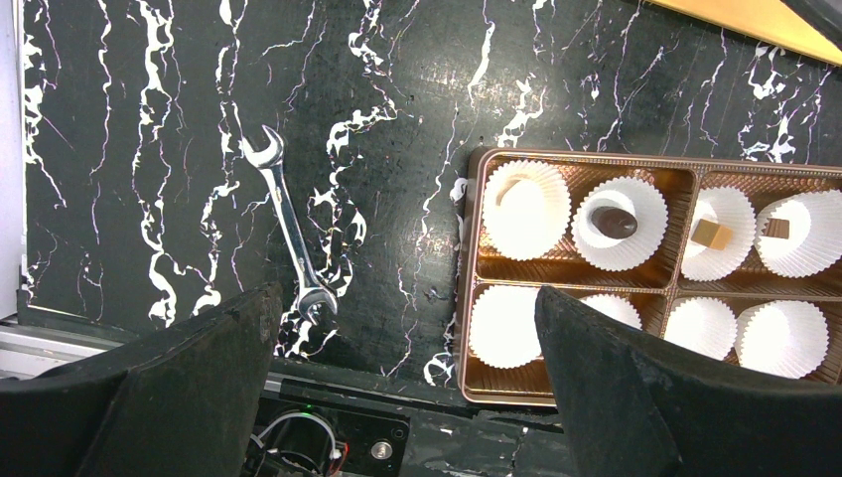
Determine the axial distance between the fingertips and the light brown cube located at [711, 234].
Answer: 14.4 centimetres.
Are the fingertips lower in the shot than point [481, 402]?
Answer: No.
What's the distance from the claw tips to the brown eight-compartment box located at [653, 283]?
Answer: 26.8 centimetres.
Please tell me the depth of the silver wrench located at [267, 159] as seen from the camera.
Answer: 35.0 centimetres.
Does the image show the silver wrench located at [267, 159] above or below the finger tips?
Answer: Above.
